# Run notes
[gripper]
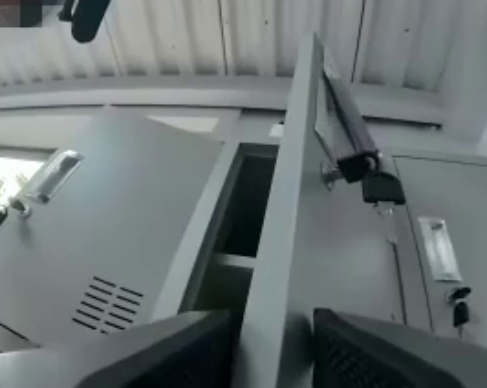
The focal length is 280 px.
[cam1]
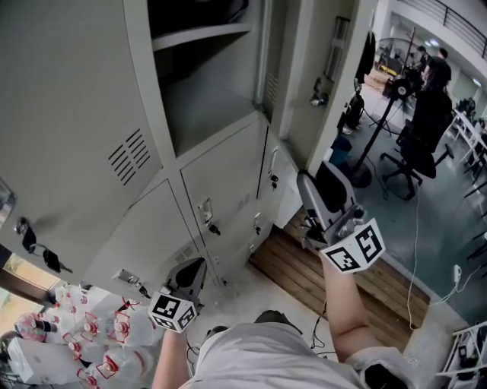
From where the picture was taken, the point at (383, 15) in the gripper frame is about 44.4 inches away.
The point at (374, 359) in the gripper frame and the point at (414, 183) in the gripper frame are 17.2 inches apart.
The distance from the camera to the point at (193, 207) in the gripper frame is 16.8 inches.
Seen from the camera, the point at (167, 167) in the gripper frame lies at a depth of 18.5 inches.
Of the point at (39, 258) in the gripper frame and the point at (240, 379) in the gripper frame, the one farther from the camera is the point at (39, 258) in the gripper frame.
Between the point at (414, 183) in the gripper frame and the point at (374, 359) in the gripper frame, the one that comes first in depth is the point at (374, 359) in the gripper frame.
